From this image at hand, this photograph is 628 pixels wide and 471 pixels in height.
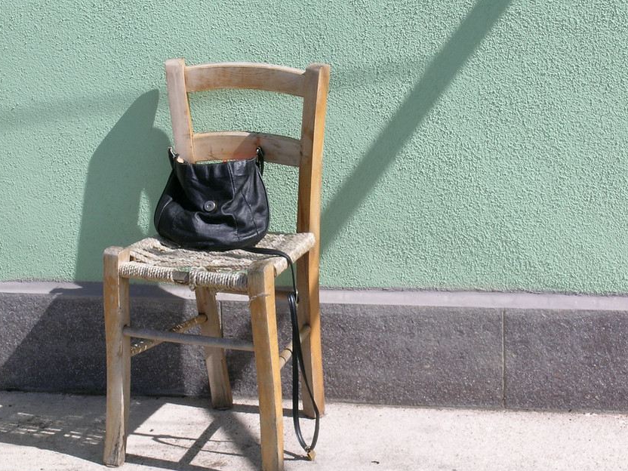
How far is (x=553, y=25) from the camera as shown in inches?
89.5

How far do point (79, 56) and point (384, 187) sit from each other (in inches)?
45.1

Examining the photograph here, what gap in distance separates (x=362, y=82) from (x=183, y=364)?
1182mm

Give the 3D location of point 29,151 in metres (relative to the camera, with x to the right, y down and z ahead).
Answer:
(-1.02, -0.30, 2.57)

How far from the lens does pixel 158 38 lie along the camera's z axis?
2.44 metres

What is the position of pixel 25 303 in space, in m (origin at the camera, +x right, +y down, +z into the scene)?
(-1.05, 0.25, 2.63)

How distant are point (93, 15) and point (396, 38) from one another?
103 centimetres

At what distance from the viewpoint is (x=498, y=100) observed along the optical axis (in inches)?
91.9

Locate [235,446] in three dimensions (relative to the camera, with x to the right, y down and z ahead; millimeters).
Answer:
(-250, 669, 2291)

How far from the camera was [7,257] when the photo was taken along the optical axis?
2.66 metres

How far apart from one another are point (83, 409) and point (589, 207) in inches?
73.7

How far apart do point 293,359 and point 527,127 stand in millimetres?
1070

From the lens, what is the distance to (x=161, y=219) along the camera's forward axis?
2197 mm

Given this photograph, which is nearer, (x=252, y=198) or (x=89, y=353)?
(x=252, y=198)

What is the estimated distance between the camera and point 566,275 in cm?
241

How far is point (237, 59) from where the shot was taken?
2407mm

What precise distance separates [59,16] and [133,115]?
16.4 inches

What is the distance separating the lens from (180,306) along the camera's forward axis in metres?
2.56

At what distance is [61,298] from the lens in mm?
2608
